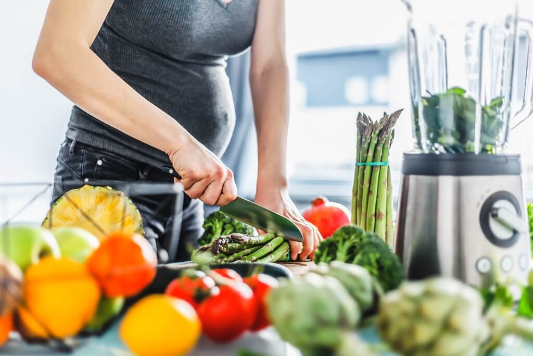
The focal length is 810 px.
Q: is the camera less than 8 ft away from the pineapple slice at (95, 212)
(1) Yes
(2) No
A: (1) Yes
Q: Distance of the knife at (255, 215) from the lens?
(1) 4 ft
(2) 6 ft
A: (1) 4 ft
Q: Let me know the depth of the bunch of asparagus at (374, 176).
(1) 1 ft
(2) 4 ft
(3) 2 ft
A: (2) 4 ft
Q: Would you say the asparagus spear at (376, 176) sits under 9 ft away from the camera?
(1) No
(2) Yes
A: (2) Yes
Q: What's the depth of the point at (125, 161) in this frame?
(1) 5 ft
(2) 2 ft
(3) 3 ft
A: (1) 5 ft
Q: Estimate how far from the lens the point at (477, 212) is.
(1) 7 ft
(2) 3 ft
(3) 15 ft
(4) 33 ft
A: (2) 3 ft
